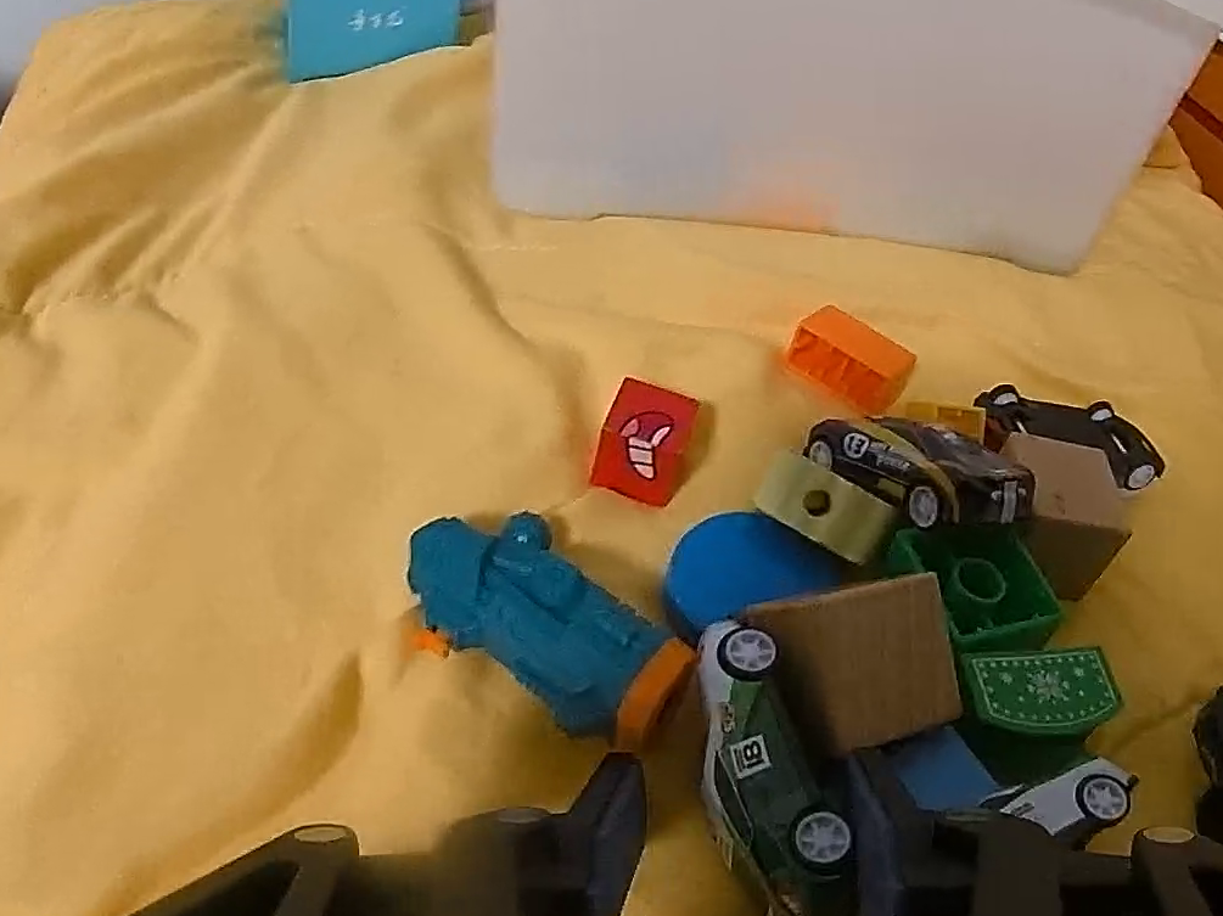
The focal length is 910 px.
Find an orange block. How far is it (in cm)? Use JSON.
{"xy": [834, 352], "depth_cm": 24.3}
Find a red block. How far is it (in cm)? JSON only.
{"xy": [651, 423], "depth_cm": 20.8}
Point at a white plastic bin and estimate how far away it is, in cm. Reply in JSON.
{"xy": [758, 17], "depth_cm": 23.6}
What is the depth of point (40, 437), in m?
0.177
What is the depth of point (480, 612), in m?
0.168
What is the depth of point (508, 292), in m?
0.247
